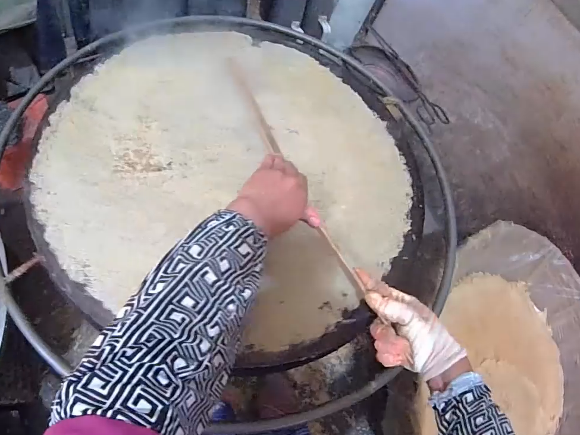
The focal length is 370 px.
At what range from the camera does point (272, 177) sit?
1.466 ft

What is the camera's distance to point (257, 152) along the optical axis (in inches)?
21.57

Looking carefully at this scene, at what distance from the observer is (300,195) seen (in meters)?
0.459

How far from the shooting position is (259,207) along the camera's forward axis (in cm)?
40.9

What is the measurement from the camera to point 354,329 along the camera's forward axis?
0.470m

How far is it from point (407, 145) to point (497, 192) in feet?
1.867

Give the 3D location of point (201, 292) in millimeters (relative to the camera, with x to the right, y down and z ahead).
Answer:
(-73, 61, 293)

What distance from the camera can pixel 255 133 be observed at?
565 millimetres

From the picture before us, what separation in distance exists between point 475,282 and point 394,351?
53.6 cm

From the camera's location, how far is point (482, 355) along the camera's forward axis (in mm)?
738

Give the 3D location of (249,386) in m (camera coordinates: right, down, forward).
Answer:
(-0.095, 0.421, 0.846)

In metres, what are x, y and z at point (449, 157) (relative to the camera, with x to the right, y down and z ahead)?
(0.532, -0.213, 1.127)

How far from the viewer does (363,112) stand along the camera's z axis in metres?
0.652

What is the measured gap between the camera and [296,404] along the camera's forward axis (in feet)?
2.868
